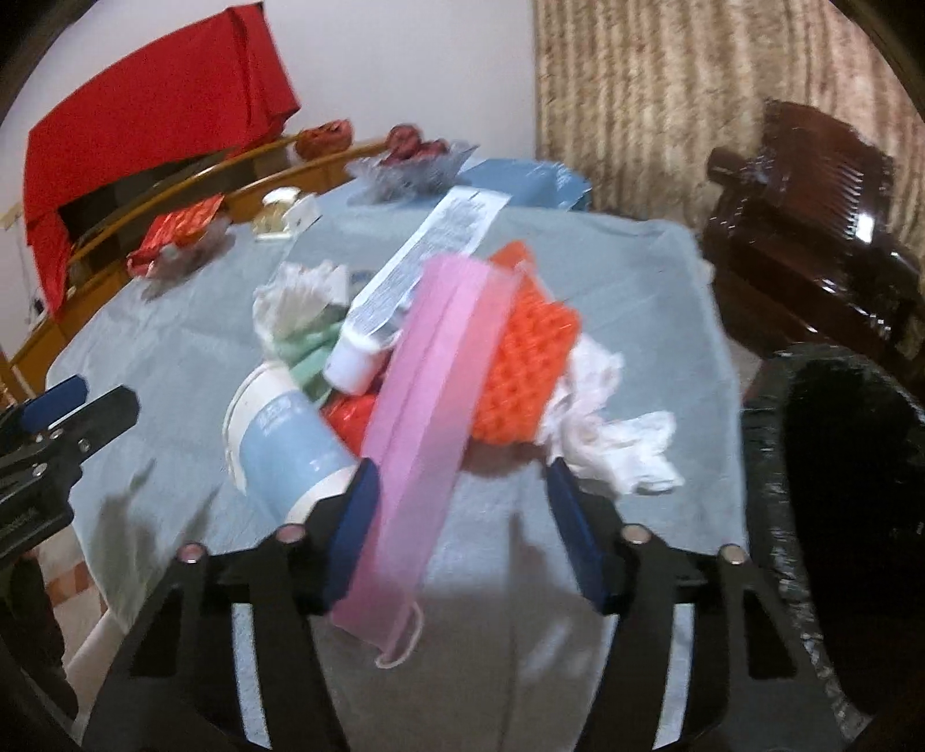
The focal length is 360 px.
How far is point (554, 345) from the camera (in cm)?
14.8
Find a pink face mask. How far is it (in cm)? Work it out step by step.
Pixel: (427, 382)
Edges: (364, 438), (460, 466)
Apparent size = √((460 − 364)² + (466 − 438)²) = 100 px
Real size ≈ 4.0 cm
Distance = focal length × real size / apparent size = 360 × 4.0 / 100 = 14.4 cm
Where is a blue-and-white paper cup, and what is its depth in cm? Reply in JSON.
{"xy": [282, 440], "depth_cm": 13.7}
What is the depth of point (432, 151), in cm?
58.3
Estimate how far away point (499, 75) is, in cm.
159.6
